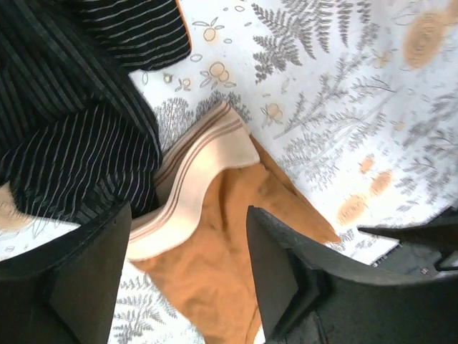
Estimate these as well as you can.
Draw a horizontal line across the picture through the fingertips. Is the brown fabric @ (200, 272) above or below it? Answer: In the picture, the brown fabric @ (200, 272) is below the fingertips.
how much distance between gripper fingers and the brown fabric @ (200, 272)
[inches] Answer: 4.8 inches in a straight line.
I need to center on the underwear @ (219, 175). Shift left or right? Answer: Right, I think.
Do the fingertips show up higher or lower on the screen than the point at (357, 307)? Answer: In the photo, the fingertips appear higher than the point at (357, 307).
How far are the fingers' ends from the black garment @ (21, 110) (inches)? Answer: About 4.7 inches from the black garment @ (21, 110).
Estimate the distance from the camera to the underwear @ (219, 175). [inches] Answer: 9.8 inches or so.
